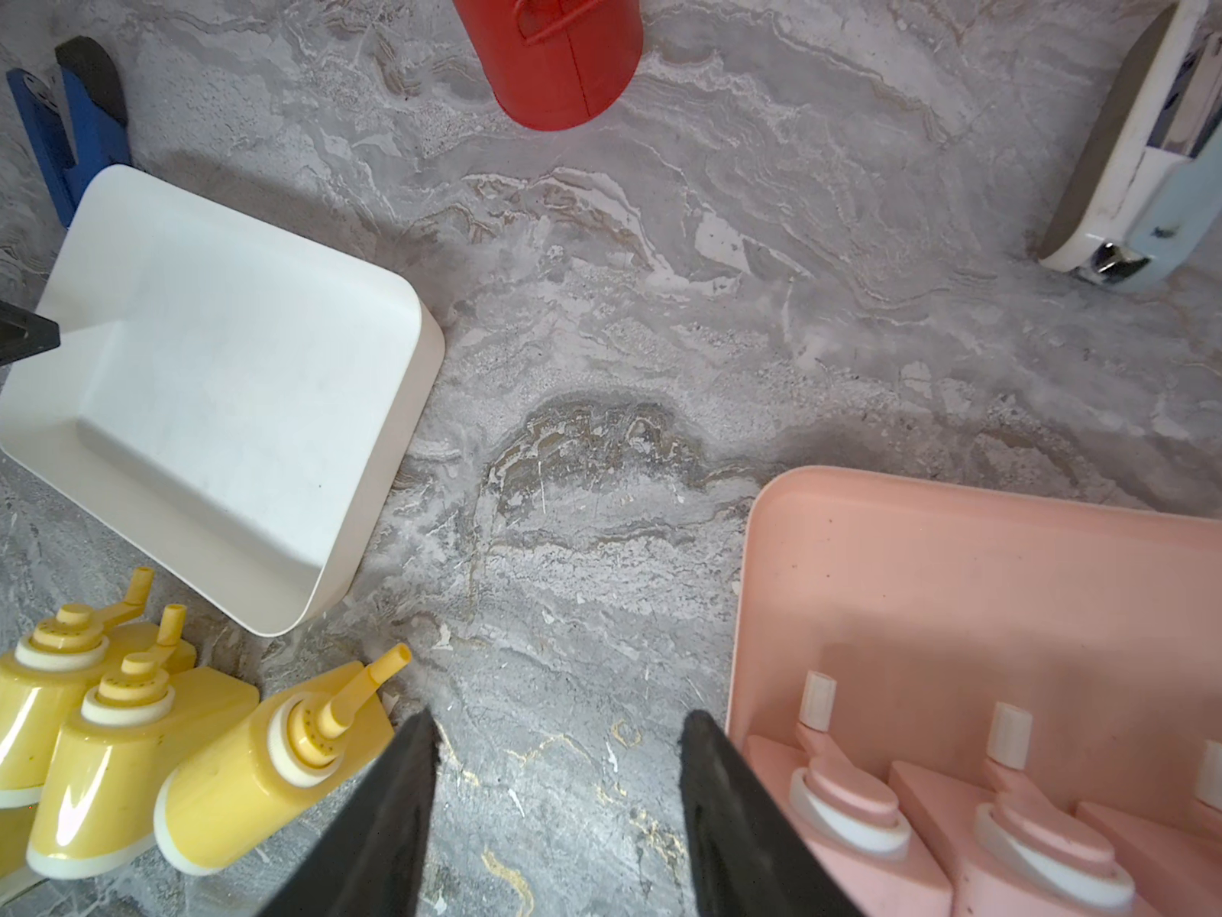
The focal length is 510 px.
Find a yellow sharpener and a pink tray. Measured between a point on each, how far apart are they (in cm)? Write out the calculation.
Yellow sharpener: at (318, 730), depth ≈ 21.8 cm
Pink tray: at (1143, 625), depth ≈ 20.5 cm
Difference across the image ≈ 33.9 cm
Depth difference = 21.8 - 20.5 = 1.3 cm
Total distance = √(difference across the image² + depth difference²) = √(33.9² + 1.3²) = 33.9 cm
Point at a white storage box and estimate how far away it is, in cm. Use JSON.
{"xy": [217, 412], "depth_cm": 33.3}
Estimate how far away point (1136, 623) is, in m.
0.205
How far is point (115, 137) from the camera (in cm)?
37.4
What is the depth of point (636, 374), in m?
0.270
